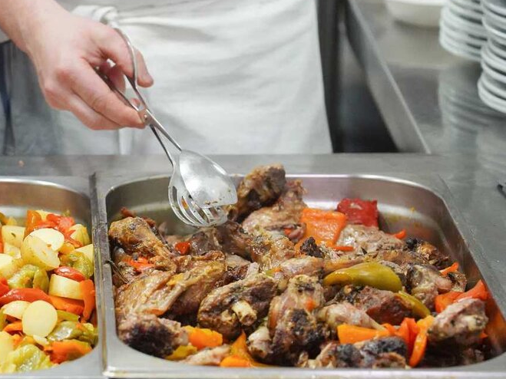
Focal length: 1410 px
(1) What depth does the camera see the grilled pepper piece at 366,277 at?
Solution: 1.235 m.
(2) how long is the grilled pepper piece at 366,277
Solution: 0.068 m.
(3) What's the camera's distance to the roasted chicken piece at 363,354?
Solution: 1.128 m.
